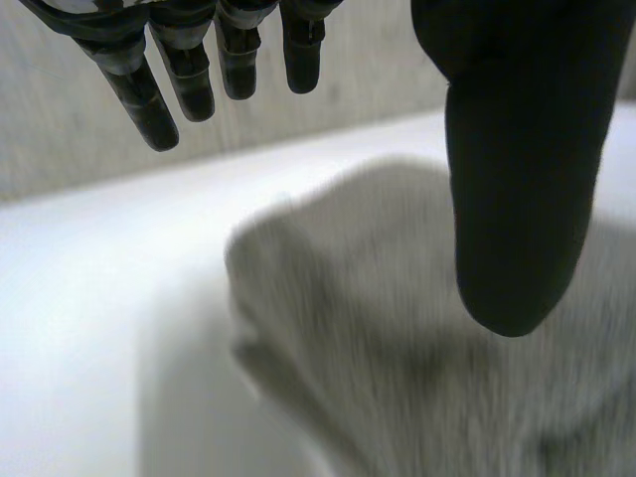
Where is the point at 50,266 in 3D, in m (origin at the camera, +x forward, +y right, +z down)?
(0.369, -0.256, 0.024)

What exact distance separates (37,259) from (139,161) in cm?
28.1

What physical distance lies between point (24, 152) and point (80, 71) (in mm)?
145

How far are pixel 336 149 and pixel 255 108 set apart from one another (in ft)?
0.534

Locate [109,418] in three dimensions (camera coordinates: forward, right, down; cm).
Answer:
(22.5, -12.2, 10.3)

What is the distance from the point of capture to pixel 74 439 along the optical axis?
215mm

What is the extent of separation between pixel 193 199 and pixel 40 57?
0.299m

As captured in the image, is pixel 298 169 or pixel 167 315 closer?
pixel 167 315

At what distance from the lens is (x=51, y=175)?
0.585m

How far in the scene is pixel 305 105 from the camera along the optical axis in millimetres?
700

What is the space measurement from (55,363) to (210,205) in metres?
0.246

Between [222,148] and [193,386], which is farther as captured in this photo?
[222,148]

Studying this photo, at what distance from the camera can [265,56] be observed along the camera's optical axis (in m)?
0.642

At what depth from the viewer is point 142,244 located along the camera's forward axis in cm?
39.0

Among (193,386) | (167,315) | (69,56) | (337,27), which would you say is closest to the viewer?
(193,386)

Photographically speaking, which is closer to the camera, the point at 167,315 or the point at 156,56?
the point at 167,315

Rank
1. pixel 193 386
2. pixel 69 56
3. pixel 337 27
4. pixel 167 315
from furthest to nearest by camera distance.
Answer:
1. pixel 337 27
2. pixel 69 56
3. pixel 167 315
4. pixel 193 386

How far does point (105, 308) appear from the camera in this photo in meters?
0.302

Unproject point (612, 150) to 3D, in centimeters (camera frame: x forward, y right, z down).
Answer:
(53.8, 40.9, -12.7)

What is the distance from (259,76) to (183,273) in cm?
43.8

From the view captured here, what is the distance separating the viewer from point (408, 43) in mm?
732

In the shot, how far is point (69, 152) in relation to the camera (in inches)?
22.96

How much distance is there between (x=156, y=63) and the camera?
0.583 metres
